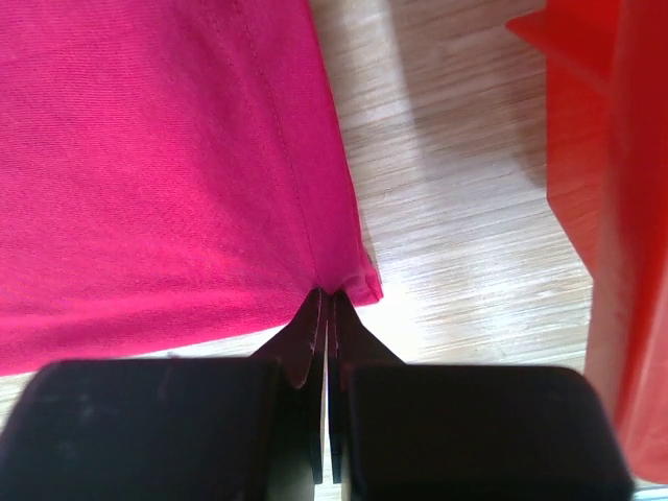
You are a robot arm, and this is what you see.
At what distance from the camera does the surface at (168, 58) appear? (in inches) Round it. Use a full sentence. The surface at (168, 58) lies at roughly 4 in from the camera.
quick q: the surface at (68, 255) under 3.6 in from the cam? no
what is distance of the surface at (246, 118) to the camera
(in inches) Round it. Use a full sentence. The range from the camera to the surface at (246, 118) is 5 in.
Tell me how far it is between the surface at (461, 146) and the surface at (57, 17). (in inches) Round it. Use a full sentence. The straight-line distance between the surface at (461, 146) and the surface at (57, 17) is 4 in.
Between the surface at (260, 84) and the surface at (505, 296), what's closest to the camera? Use a full sentence. In the comparison between the surface at (260, 84) and the surface at (505, 296), the closer to the camera is the surface at (260, 84).
How distant is the surface at (246, 118) from the surface at (505, 296)? (in inches) Round it. Use a full sentence. As the crow flies, the surface at (505, 296) to the surface at (246, 118) is 4 in.
Distance between the surface at (168, 58) and the surface at (68, 255) please
(in inches) Round it. Use a full sentence. Taking depth into account, the surface at (168, 58) and the surface at (68, 255) are 3 in apart.
